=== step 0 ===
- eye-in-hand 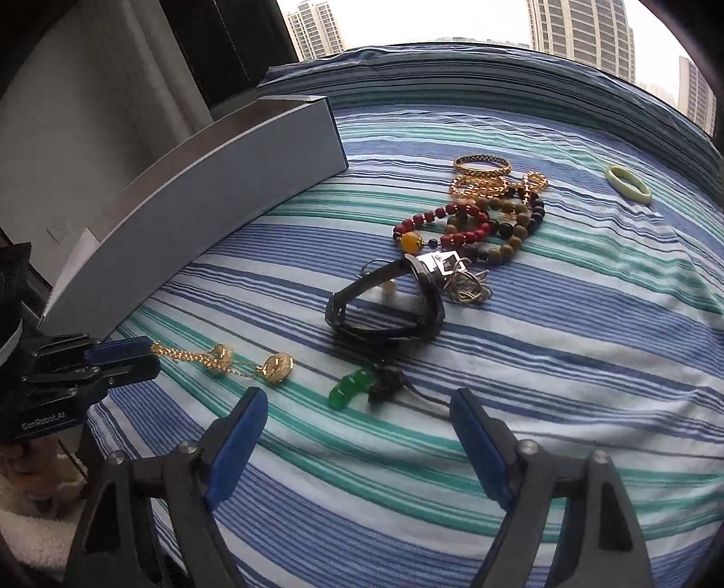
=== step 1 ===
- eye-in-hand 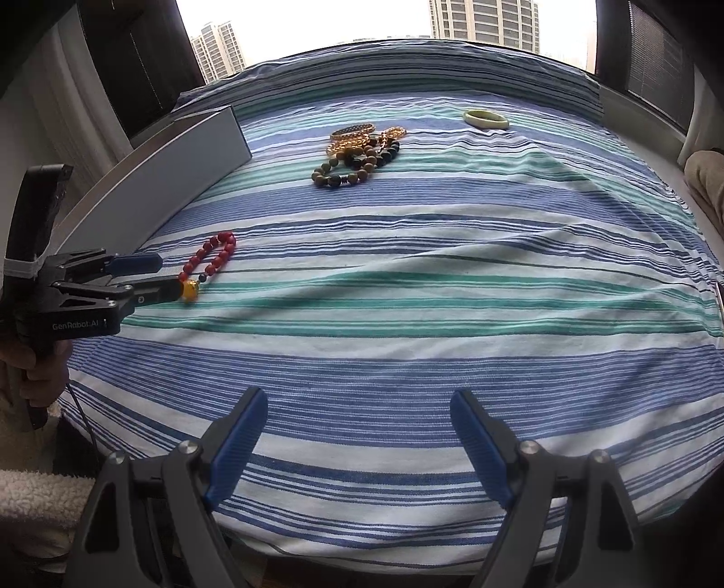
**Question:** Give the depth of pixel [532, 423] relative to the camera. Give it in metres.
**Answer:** 0.125 m.

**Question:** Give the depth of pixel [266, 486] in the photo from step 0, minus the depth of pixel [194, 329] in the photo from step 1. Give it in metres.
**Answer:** -0.068 m.

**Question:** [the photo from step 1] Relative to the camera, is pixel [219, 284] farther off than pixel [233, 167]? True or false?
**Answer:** False.

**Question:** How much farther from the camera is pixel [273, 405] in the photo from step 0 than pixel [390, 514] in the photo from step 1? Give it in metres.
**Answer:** 0.045 m.

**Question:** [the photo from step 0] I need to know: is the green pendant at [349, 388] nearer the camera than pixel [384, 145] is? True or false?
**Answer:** True.

